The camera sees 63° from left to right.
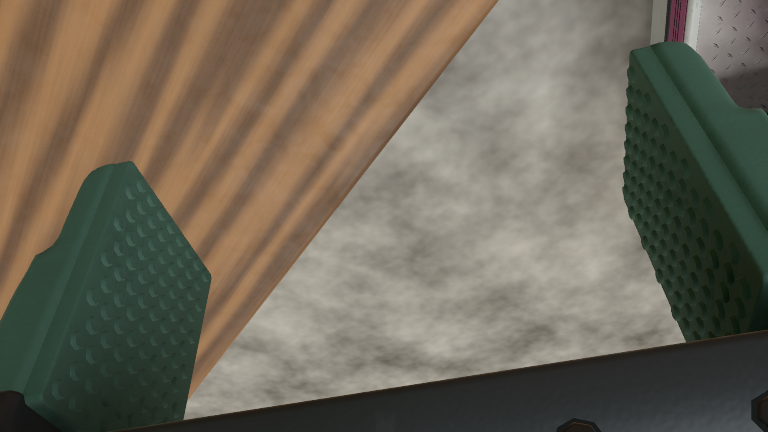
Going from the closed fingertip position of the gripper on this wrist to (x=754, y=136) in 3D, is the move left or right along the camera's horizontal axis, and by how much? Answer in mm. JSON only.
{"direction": "right", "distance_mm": 51}

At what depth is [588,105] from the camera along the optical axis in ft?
5.16

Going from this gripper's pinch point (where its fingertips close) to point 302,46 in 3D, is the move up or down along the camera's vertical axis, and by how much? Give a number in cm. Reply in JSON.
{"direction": "up", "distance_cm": 14.6}

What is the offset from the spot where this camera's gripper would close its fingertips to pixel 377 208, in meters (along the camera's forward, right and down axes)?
(1.681, -0.020, -0.014)

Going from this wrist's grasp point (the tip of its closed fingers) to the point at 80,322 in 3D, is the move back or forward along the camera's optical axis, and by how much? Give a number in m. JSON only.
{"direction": "back", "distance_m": 0.031}

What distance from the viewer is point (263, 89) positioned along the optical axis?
23.86 inches

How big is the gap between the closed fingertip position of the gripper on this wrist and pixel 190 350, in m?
0.06

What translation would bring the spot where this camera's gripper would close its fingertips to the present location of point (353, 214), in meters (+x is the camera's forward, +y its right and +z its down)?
(1.696, -0.089, 0.003)

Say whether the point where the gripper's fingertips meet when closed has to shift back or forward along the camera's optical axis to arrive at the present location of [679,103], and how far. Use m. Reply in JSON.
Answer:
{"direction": "back", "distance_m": 0.033}

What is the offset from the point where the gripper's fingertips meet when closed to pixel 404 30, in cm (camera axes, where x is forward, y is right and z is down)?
(43.4, 1.7, -15.8)

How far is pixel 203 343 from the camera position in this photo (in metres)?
0.91

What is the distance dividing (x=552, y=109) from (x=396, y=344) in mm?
1097

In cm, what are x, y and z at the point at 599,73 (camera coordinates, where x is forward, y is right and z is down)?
(150.6, 51.3, -33.9)

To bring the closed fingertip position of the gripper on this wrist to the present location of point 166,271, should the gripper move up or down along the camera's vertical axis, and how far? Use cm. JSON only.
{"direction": "down", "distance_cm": 1.9}

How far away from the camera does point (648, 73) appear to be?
10.5 cm

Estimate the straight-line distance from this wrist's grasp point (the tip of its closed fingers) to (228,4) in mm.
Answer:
469

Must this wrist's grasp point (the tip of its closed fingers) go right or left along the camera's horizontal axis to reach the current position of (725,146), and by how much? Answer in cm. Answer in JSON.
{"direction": "right", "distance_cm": 4.7}

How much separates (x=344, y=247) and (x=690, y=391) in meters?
1.87

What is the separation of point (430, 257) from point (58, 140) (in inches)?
55.88

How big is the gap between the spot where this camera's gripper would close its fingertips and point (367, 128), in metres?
0.52
